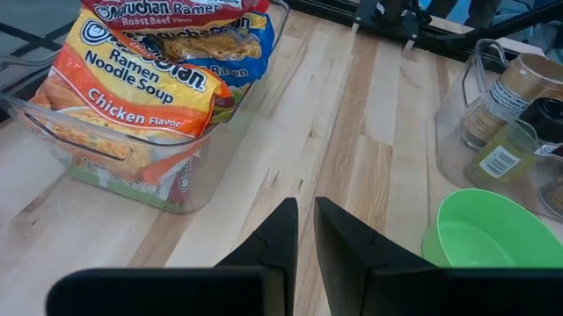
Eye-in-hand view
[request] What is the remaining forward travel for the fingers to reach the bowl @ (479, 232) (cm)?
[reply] 15.8
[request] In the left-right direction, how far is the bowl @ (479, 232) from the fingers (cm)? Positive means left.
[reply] -19.6
